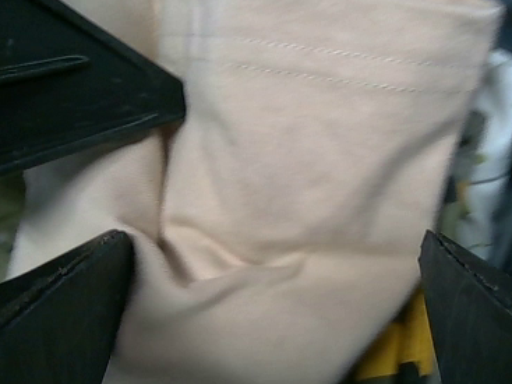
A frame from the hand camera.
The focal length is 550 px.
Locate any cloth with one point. [314, 106]
